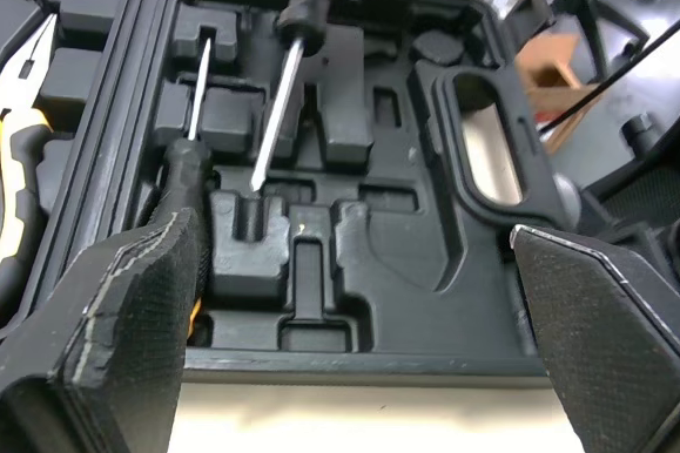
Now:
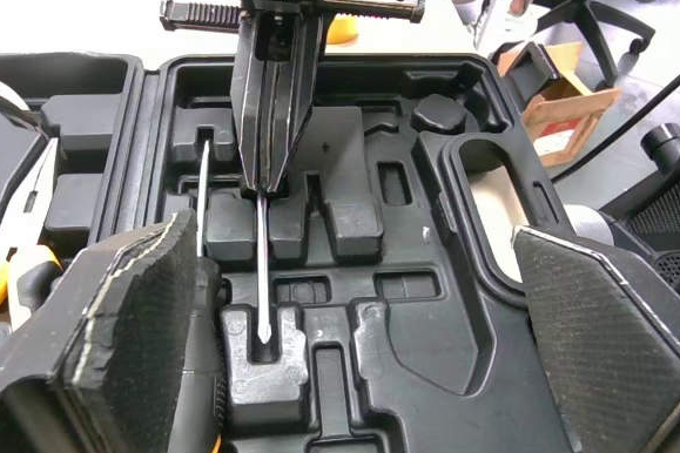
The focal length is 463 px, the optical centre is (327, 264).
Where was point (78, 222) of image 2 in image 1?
[74, 93]
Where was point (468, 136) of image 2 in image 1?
[462, 68]
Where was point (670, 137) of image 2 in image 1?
[646, 128]
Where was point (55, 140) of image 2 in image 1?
[54, 16]
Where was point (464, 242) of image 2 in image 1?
[447, 162]
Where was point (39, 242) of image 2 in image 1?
[33, 106]
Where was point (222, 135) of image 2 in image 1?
[224, 36]
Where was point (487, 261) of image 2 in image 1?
[467, 180]
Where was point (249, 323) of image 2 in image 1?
[237, 206]
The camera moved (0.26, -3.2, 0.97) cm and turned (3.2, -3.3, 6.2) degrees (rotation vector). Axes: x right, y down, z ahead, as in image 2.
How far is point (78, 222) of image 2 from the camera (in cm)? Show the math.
Same point in image 1: (74, 93)
Lens distortion: small
Corrected for the turn = (74, 93) rotated by (-3.2, 3.3, -6.2) degrees = (97, 152)
Parallax in y = 152 - 222 = -70 px
Pixels from centre = 152 - 264 = -112 px
Depth = (focal length · move down - pixels from centre · move ahead) / parallax = (463 · (-3.2) - (-112) · 0.97) / (-70) = (-1481.6 - (-108.64)) / (-70) = -1372.96 / (-70) = 19.6 cm
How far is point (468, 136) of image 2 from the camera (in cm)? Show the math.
Same point in image 1: (462, 68)
Lens distortion: small
Corrected for the turn = (462, 68) rotated by (-3.2, 3.3, -6.2) degrees = (467, 80)
Parallax in y = 80 - 136 = -56 px
Pixels from centre = 80 - 264 = -184 px
Depth = (focal length · move down - pixels from centre · move ahead) / parallax = (463 · (-3.2) - (-184) · 0.97) / (-56) = (-1481.6 - (-178.48)) / (-56) = -1303.12 / (-56) = 23.3 cm
